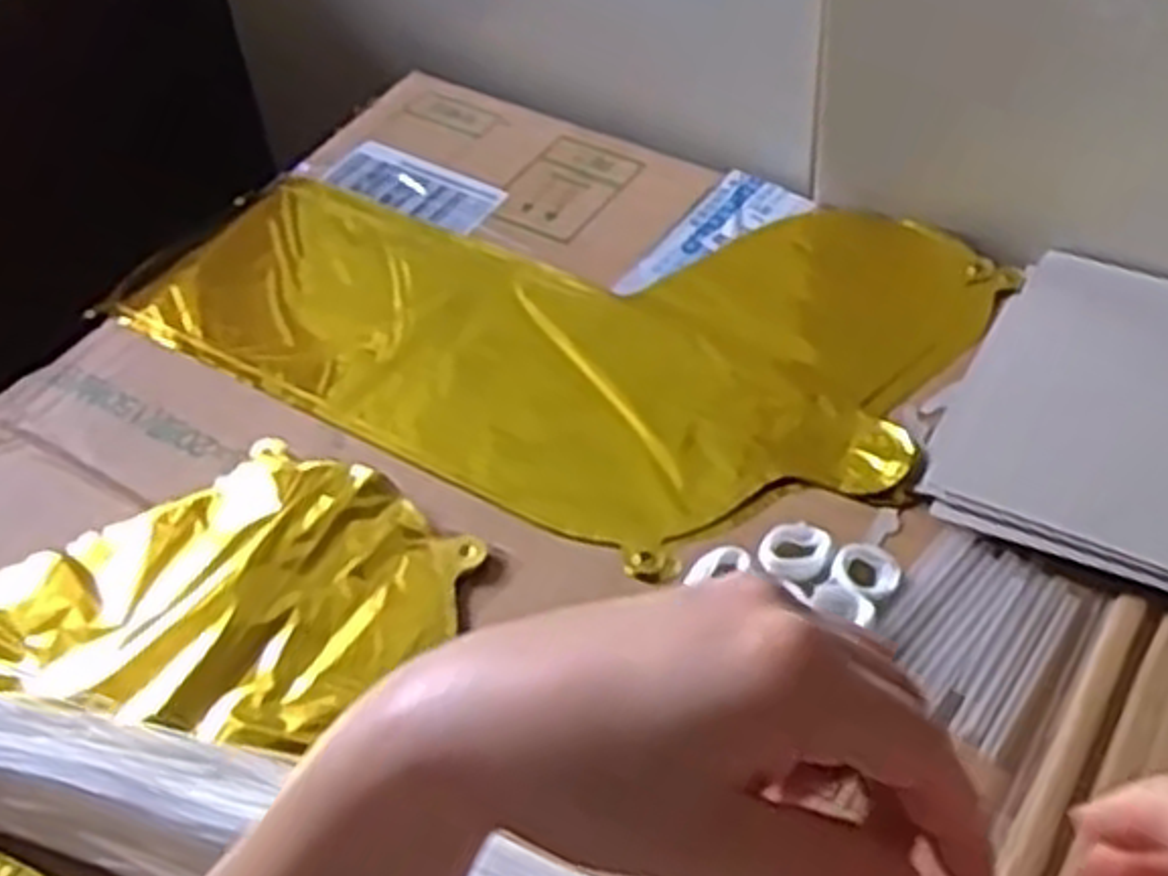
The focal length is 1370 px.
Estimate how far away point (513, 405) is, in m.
0.653
